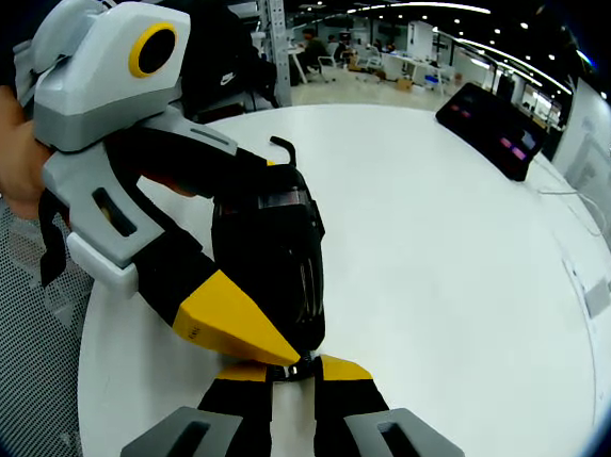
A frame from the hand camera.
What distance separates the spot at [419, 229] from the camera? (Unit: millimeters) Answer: 186 mm or so.
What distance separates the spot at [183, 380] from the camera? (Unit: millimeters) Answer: 109 mm or so.
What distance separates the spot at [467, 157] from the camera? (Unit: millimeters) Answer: 285 mm or so.
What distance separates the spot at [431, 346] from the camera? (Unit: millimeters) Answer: 119 mm or so.
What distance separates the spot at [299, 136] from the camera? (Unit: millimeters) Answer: 317 mm or so.
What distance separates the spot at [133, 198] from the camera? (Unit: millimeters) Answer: 72 mm or so.
